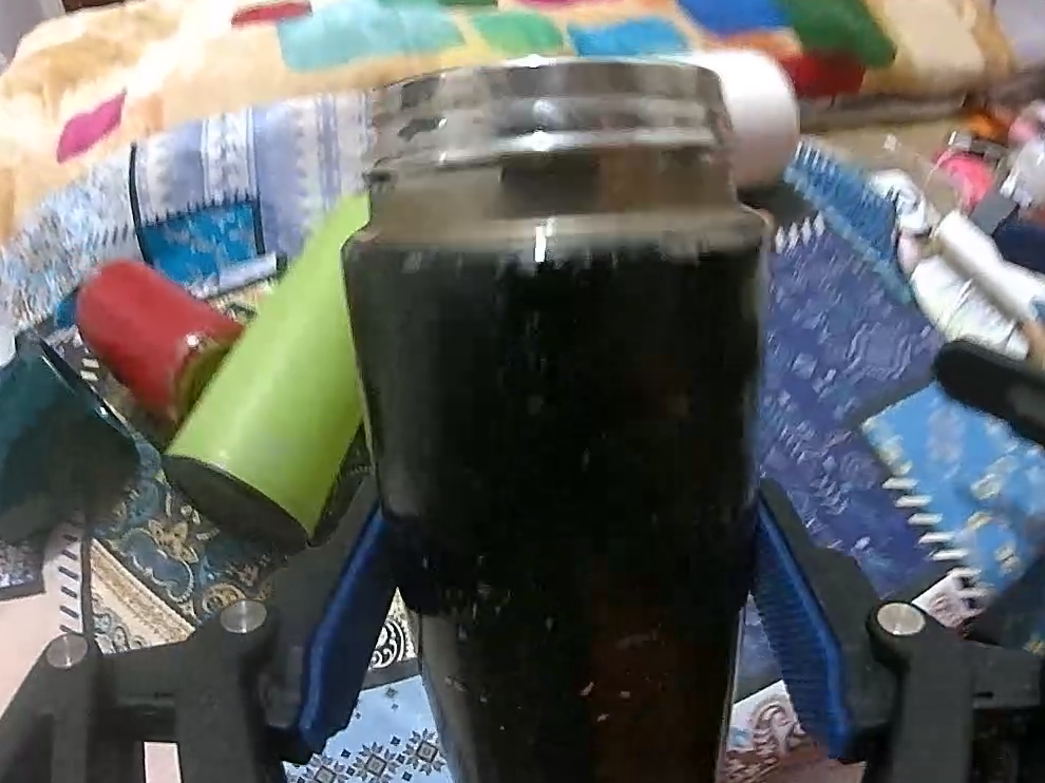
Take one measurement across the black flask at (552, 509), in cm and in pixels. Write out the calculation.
Real span: about 5.8 cm
Edge pixels: (388, 526), (754, 489)
Span in pixels = sqrt((754 - 388)^2 + (526 - 489)^2) = 368 px
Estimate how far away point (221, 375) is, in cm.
22.2
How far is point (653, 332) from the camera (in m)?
0.08
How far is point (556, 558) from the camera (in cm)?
8.6
